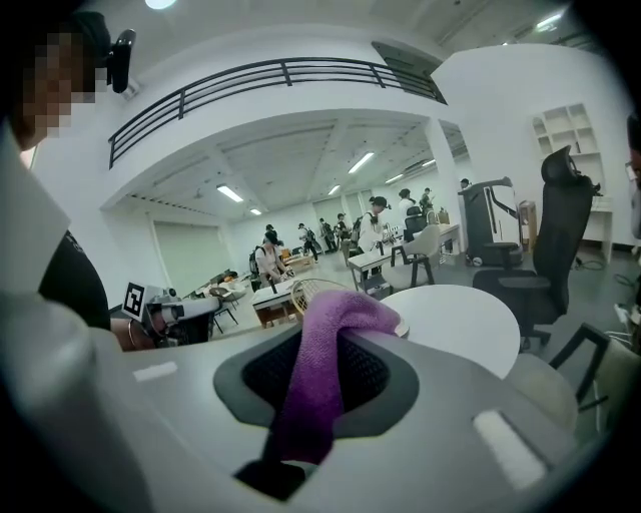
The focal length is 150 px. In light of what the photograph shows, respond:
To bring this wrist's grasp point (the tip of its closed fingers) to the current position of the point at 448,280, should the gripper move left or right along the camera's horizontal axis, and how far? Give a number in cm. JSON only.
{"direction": "right", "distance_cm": 161.7}

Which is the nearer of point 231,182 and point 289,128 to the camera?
point 289,128

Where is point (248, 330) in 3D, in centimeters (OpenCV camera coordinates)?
(-122.0, 133.4, 224.8)

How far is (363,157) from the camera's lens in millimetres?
3037

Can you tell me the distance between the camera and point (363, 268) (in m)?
1.68

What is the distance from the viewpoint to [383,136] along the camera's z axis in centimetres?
261.0

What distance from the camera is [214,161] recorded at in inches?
71.90

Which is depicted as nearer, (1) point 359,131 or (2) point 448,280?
(2) point 448,280

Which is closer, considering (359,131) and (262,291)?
(262,291)

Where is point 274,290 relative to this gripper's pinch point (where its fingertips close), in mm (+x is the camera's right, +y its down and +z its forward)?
(-478, 354, 1419)

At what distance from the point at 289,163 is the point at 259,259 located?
232.1 cm

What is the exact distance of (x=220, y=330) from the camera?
7.730ft

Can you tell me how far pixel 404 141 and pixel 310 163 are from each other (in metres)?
2.34

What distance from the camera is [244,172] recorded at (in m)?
2.78

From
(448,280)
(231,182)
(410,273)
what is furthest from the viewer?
(231,182)

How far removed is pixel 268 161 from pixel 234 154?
78.2 cm

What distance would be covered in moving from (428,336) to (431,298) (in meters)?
0.19

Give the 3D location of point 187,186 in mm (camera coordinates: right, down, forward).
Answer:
(-2670, -1295, 2308)

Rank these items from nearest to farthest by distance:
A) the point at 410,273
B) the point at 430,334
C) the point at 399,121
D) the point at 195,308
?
1. the point at 195,308
2. the point at 430,334
3. the point at 410,273
4. the point at 399,121

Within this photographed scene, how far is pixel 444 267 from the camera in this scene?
190.1 cm

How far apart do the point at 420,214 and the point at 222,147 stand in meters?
3.65

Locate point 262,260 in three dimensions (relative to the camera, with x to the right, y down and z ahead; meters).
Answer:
(-0.795, 0.117, 1.989)

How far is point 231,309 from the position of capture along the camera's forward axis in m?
3.33

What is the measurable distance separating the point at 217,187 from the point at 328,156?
90.80 inches

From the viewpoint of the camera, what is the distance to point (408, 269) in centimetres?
126.4

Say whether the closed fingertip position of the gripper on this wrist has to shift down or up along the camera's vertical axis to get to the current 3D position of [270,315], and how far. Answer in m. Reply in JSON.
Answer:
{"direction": "down", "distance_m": 0.731}

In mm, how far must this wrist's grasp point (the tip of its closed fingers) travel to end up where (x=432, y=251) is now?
1185
